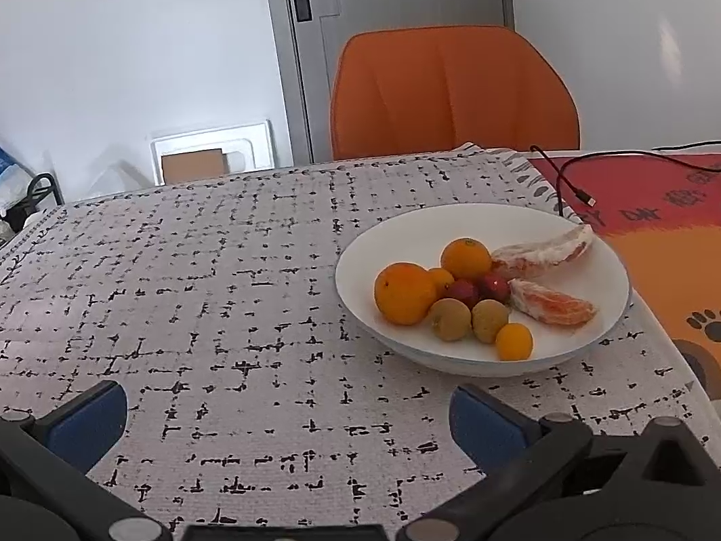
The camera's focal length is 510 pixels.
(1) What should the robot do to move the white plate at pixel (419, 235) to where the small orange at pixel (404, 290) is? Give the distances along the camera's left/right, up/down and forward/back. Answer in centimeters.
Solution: Left 3.1 centimetres, down 4.0 centimetres, back 7.9 centimetres.
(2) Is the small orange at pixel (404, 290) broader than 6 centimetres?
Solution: No.
